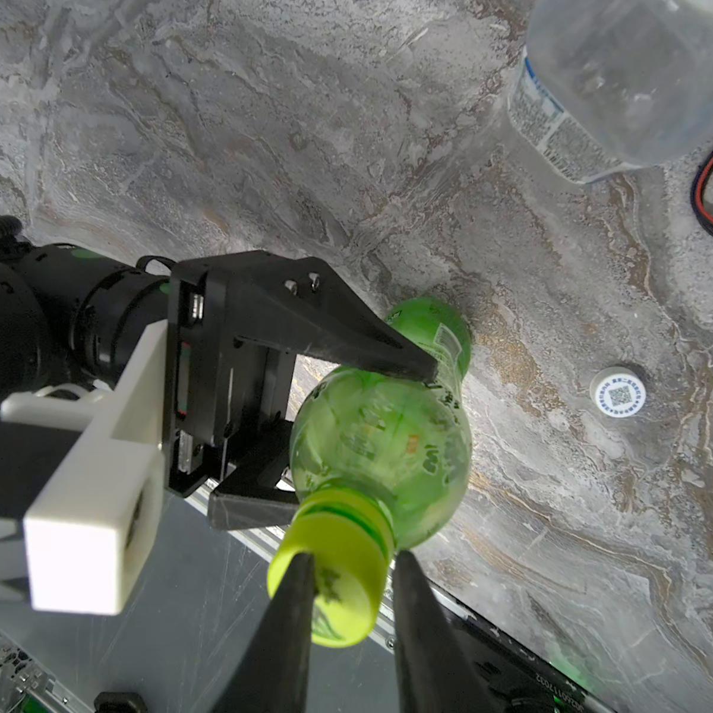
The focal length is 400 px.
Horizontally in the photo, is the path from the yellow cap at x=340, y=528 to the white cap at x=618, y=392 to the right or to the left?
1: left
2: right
2
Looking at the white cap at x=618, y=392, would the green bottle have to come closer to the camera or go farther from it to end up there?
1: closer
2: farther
2
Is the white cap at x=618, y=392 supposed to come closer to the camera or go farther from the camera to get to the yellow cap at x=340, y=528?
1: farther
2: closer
2
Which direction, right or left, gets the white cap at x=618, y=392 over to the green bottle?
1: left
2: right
1
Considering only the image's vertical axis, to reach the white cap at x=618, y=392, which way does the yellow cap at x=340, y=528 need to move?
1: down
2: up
2
